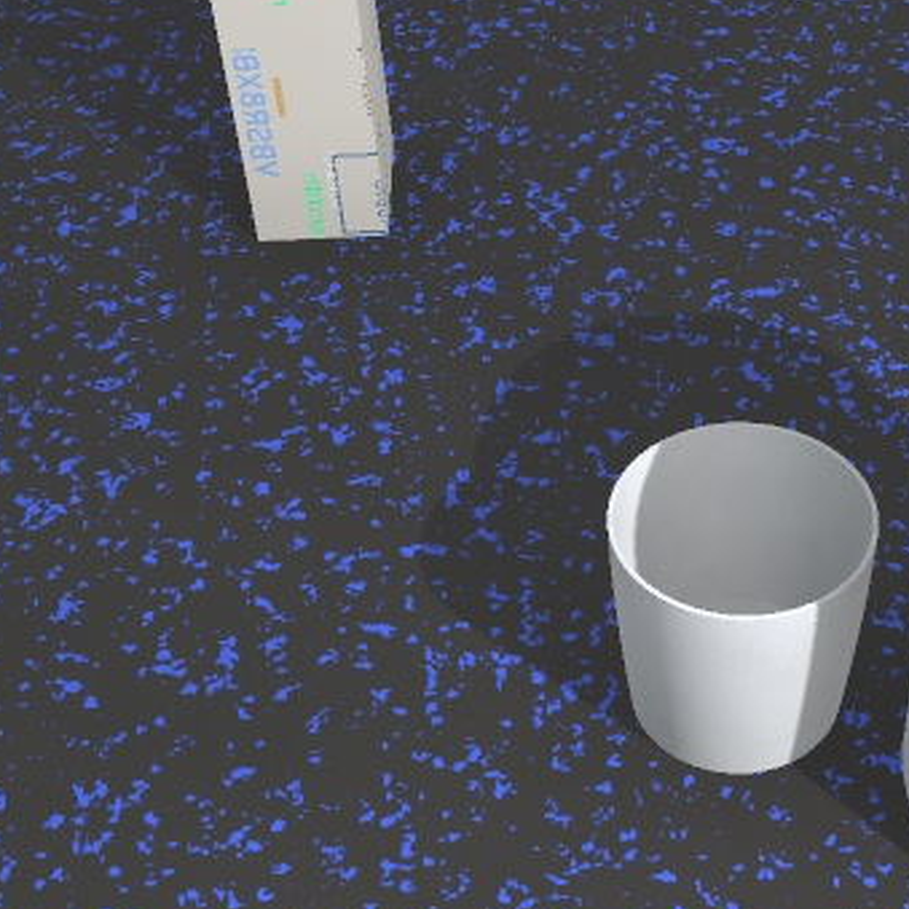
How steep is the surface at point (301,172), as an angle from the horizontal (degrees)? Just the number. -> 90
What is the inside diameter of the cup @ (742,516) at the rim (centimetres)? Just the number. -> 5
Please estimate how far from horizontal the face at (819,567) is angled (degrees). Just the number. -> 85
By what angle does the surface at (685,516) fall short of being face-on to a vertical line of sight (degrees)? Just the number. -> 86
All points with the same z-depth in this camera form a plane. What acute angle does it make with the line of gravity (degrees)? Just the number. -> 45
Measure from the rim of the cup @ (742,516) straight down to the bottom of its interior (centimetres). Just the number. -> 5
